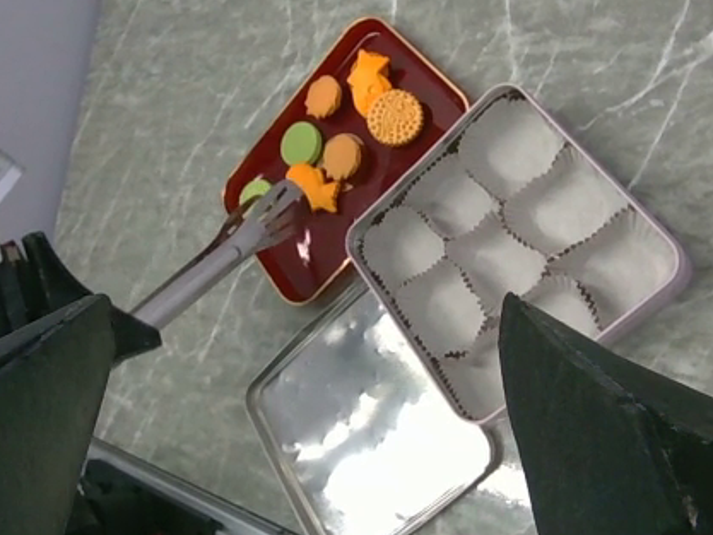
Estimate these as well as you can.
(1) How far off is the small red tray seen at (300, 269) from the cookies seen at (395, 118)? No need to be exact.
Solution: 165 mm
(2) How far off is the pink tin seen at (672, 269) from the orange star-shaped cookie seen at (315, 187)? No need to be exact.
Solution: 303 mm
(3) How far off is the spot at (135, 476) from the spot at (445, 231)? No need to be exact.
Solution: 437 mm
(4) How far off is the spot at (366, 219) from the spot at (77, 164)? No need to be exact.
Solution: 493 mm
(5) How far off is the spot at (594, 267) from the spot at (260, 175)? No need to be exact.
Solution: 337 mm
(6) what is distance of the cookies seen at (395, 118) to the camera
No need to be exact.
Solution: 566 mm
